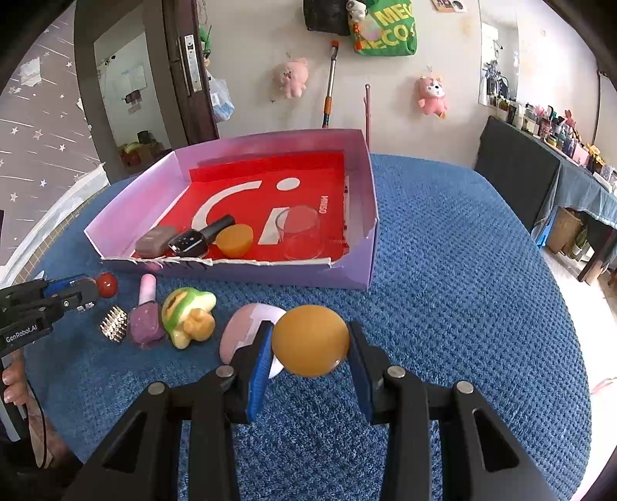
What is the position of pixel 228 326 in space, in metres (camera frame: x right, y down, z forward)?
(-0.054, 0.040, 0.148)

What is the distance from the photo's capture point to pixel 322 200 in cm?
27.2

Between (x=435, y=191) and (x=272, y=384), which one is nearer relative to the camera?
(x=272, y=384)

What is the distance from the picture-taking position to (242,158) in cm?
32.7

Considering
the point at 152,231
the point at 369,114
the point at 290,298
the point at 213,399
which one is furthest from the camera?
the point at 369,114

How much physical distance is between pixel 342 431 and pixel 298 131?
338 millimetres

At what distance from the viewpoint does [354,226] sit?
233 millimetres

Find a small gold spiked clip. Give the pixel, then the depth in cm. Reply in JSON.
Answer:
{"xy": [114, 324], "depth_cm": 15.5}

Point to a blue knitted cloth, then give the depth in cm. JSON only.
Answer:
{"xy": [463, 270], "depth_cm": 18.7}

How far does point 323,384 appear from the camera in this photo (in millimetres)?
135

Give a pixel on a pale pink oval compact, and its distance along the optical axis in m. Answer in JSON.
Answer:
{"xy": [247, 332], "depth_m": 0.140}

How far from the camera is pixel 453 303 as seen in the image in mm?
165

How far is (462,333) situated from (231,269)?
0.183m

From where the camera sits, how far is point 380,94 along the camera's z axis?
3.219ft

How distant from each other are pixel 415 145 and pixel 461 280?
1316 mm

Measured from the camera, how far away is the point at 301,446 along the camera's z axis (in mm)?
109

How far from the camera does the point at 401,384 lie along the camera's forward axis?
0.228ft

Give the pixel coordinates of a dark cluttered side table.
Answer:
[540,162]

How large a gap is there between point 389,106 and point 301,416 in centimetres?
139.4

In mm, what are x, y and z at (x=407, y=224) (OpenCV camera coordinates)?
(106, -46, 237)

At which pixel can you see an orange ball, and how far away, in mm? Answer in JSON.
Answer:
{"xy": [311, 341], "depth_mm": 107}

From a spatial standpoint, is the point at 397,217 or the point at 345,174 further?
the point at 345,174
